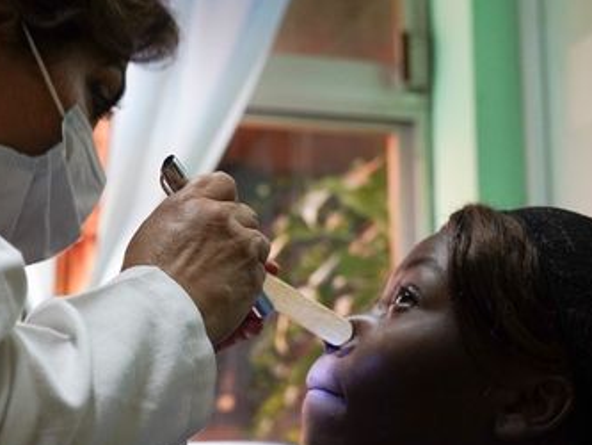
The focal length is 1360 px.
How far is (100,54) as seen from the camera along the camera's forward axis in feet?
3.69

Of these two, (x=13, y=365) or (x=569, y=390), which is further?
(x=569, y=390)

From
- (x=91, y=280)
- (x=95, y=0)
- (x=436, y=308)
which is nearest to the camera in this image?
(x=95, y=0)

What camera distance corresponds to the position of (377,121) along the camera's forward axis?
3.13 metres

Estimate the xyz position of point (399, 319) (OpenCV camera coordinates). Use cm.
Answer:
(9, 9, 127)

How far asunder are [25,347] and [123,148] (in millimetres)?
1857

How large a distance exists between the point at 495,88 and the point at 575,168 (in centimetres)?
25

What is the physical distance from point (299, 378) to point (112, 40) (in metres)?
1.87

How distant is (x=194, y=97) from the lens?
269 cm

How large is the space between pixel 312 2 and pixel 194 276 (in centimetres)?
230

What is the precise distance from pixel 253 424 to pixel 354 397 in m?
1.70

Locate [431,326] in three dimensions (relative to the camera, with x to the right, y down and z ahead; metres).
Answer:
(0.12, 0.09, 1.25)

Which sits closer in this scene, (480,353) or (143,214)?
(480,353)

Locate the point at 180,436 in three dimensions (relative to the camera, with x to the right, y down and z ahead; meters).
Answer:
(-0.07, 0.13, 0.82)

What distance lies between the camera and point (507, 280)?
4.02 feet

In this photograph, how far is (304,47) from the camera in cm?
308

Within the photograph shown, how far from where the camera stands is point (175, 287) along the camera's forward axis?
85 centimetres

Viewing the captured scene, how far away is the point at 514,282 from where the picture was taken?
4.01 feet

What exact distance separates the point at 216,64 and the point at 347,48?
0.50m

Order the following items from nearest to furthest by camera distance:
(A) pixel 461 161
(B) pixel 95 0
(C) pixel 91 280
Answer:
(B) pixel 95 0
(C) pixel 91 280
(A) pixel 461 161

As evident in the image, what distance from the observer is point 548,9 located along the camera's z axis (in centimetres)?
306

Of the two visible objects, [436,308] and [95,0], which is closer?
[95,0]

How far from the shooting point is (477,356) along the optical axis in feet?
4.04
